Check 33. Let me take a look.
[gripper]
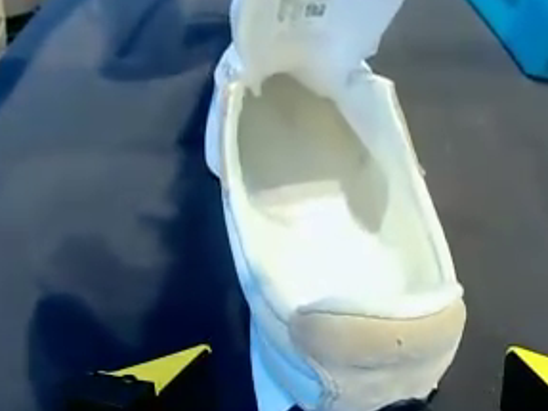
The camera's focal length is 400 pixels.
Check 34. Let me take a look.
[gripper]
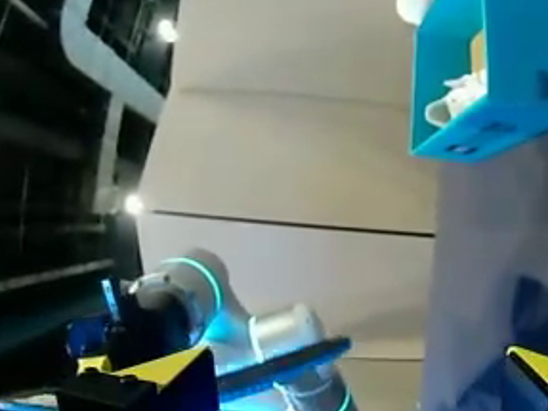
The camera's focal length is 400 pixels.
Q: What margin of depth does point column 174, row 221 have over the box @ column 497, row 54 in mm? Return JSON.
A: {"value_mm": 1391}
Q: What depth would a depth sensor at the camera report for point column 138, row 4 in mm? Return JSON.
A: {"value_mm": 5968}
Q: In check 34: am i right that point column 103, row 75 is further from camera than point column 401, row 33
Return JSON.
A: {"value": true}
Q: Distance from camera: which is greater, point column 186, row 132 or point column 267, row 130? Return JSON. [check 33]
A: {"value": "point column 186, row 132"}
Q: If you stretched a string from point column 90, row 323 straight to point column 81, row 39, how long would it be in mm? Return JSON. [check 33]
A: {"value_mm": 344}
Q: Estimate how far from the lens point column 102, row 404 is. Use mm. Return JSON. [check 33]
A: {"value_mm": 72}
